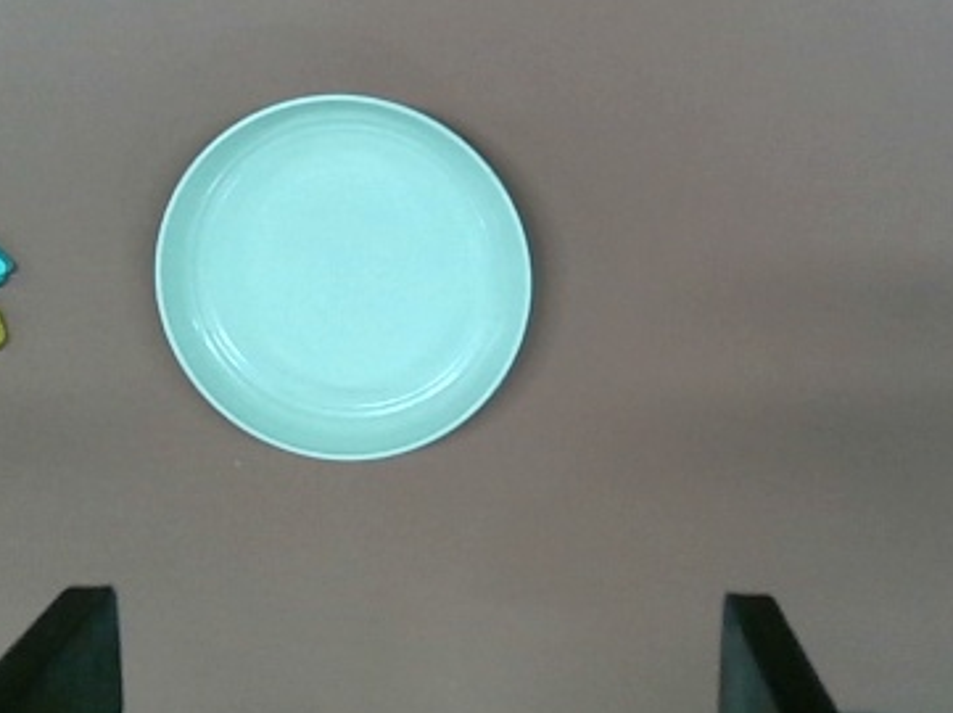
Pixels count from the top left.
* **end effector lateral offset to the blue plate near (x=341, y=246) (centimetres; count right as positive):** -7
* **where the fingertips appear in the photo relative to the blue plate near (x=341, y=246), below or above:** below
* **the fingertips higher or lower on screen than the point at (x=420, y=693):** higher
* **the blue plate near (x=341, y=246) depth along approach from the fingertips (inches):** 16
